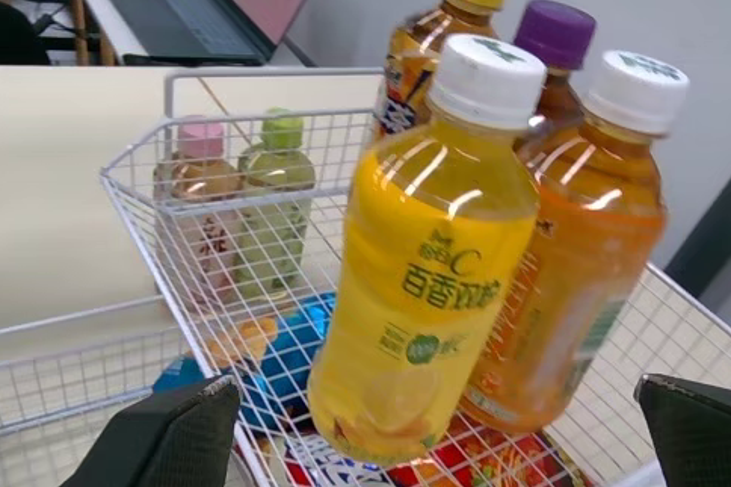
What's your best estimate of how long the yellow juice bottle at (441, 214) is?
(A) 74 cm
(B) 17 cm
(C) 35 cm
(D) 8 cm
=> (B) 17 cm
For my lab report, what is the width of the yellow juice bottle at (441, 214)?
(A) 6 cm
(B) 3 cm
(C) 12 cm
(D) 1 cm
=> (A) 6 cm
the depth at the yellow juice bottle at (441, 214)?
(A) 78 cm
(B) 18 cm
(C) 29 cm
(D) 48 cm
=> (B) 18 cm
